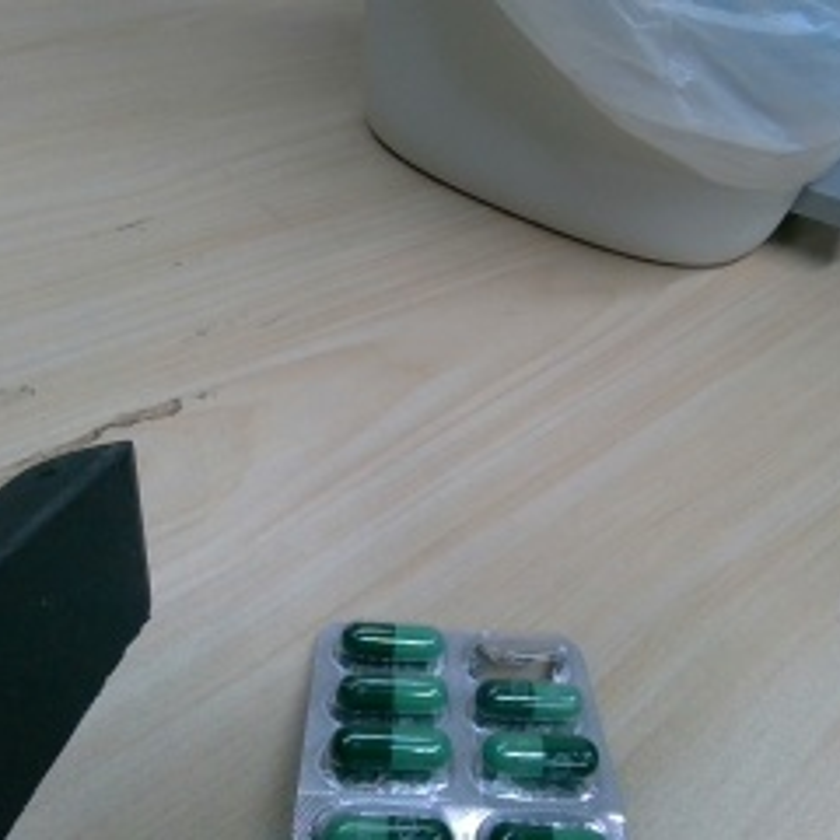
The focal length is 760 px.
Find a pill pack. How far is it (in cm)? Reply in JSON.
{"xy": [453, 740], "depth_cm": 14.3}
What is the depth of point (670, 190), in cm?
24.9
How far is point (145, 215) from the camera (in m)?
0.254
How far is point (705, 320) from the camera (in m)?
0.262
